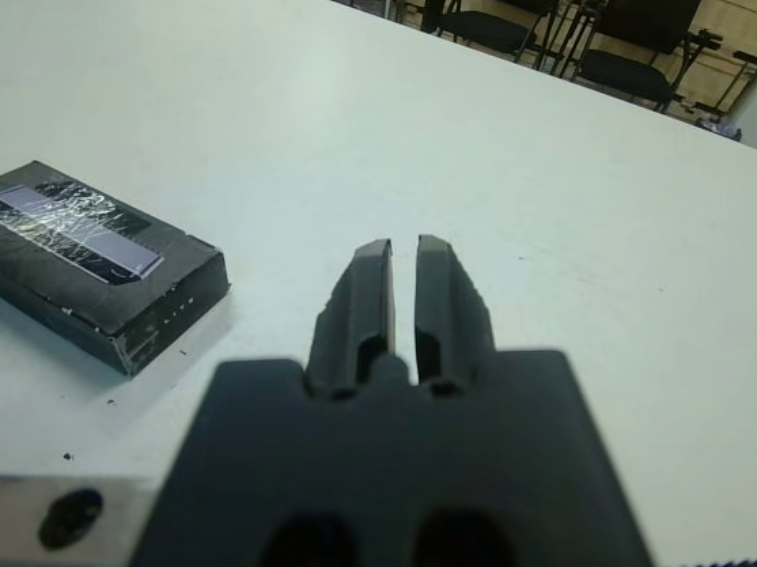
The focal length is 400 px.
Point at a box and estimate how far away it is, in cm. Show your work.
Position in the image: (99, 271)
Edges: (43, 324), (116, 200)
Size in pixels = sqrt((116 - 43)**2 + (324 - 200)**2) = 144 px
Actual size ~ 6.0 cm
Distance from the camera = focal length * actual size / size in pixels = 400 * 6.0 / 144 = 16.7 cm
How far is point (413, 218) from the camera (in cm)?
26.2
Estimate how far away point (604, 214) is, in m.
0.316
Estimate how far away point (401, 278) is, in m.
0.207
